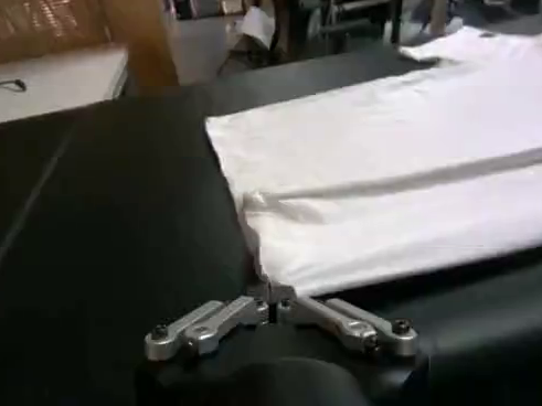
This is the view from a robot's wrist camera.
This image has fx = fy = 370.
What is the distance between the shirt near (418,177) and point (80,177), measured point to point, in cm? about 38.0 centimeters
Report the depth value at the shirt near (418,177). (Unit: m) about 0.337 meters
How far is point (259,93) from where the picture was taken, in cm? about 58.2 centimeters
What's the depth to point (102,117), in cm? about 58.8 centimeters
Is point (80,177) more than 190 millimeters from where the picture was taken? yes
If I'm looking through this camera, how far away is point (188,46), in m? about 4.471 meters
